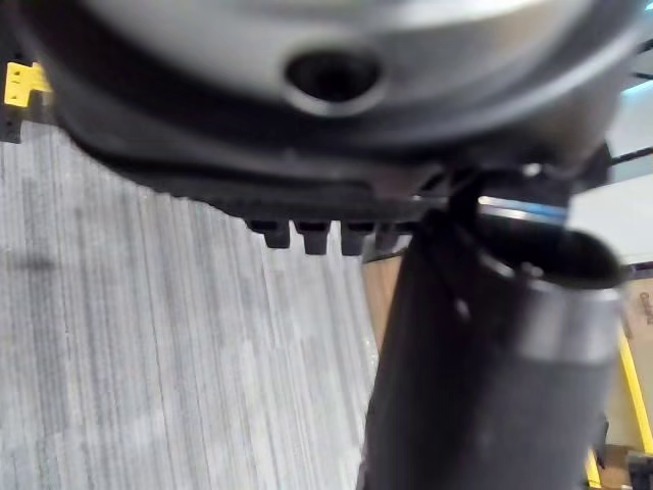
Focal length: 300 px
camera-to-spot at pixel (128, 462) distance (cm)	57.3
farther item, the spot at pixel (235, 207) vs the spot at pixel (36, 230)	spot at pixel (36, 230)
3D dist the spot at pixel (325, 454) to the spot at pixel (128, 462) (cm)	55.0
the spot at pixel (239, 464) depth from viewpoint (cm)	73.7
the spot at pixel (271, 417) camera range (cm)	82.7
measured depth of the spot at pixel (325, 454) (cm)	93.3
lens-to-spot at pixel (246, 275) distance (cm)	84.2
